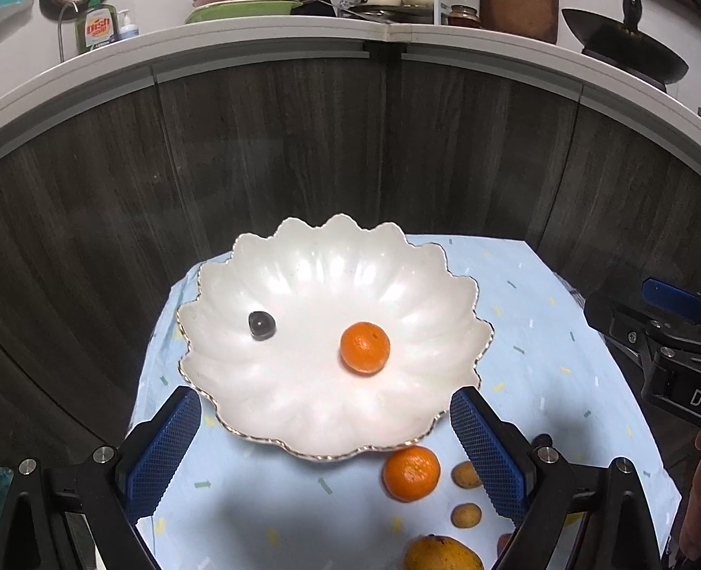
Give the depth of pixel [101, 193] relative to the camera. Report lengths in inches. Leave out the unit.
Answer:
12.3
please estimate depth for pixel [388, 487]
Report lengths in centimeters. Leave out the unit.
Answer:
20.3
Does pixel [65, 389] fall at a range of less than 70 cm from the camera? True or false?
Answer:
True.
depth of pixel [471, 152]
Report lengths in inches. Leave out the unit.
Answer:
19.9
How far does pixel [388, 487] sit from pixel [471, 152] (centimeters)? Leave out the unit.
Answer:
53.0
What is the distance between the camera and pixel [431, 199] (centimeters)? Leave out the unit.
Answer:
62.8
